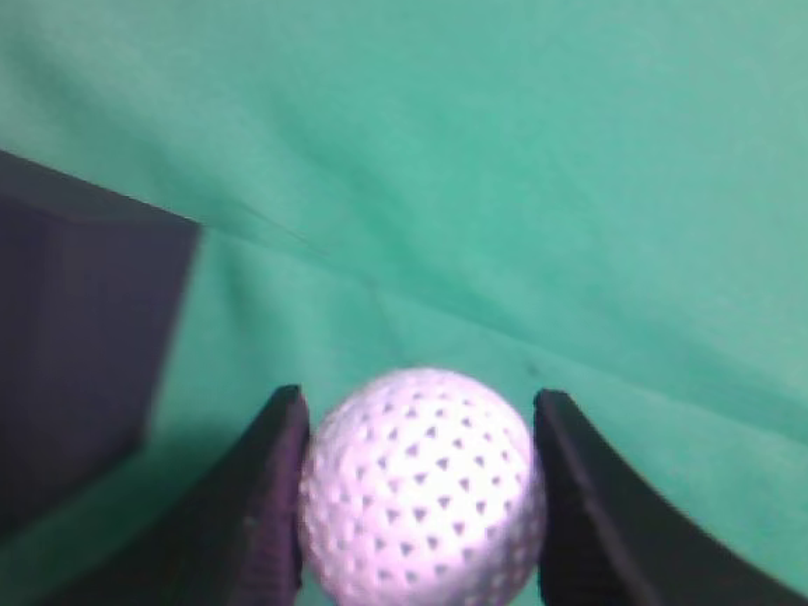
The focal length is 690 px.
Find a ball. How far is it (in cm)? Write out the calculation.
Location: (422, 486)
Endpoints: (300, 487), (544, 487)
Apparent size = 544 - 300 = 244 px
Real size ~ 3.5 cm
Distance = focal length * real size / apparent size = 690 * 3.5 / 244 = 9.9 cm
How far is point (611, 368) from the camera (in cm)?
22.6
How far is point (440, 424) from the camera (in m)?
0.097
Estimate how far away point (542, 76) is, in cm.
23.0
